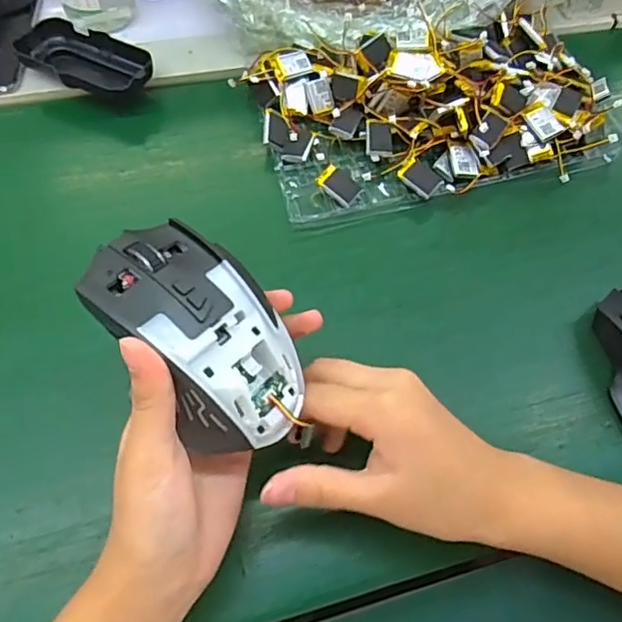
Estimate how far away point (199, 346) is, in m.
0.232
